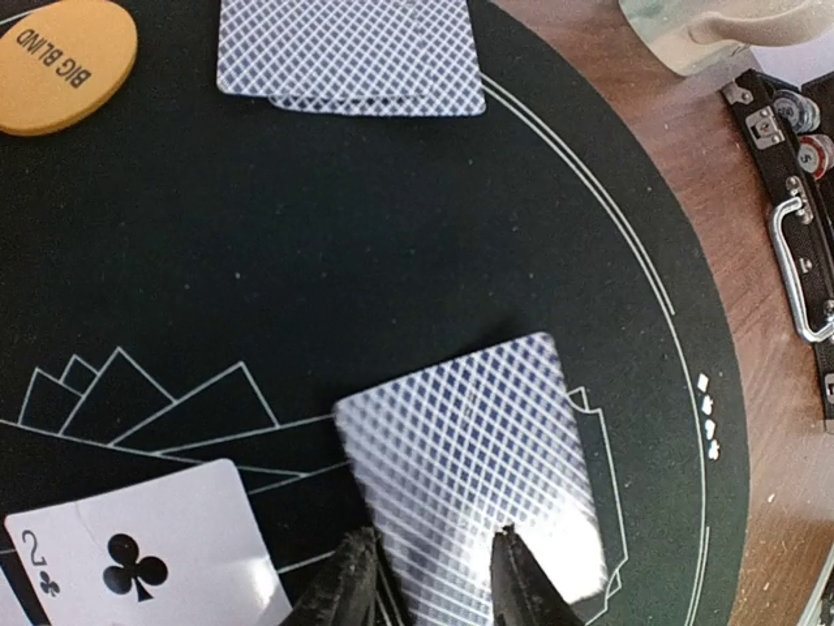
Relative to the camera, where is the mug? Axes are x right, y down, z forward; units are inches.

(5.8, -6.5, 7.0)

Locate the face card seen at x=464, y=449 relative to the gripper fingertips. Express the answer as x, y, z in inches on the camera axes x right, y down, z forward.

(0.3, -0.9, 0.5)

